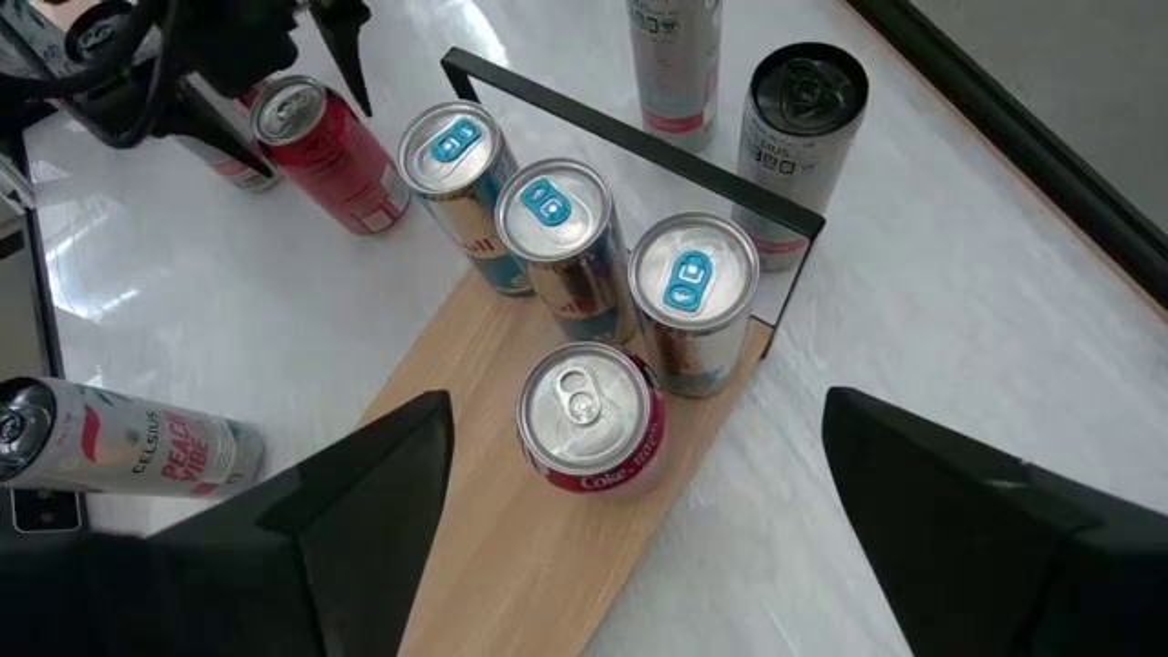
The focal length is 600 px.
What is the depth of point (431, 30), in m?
0.556
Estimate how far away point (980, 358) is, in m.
0.375
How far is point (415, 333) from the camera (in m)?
0.453
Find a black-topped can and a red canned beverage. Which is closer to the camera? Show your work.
Black-topped can: pixel (805, 106), depth ≈ 28.3 cm
Red canned beverage: pixel (325, 152), depth ≈ 39.1 cm
Compare the depths: 28.3 < 39.1
Closer: black-topped can
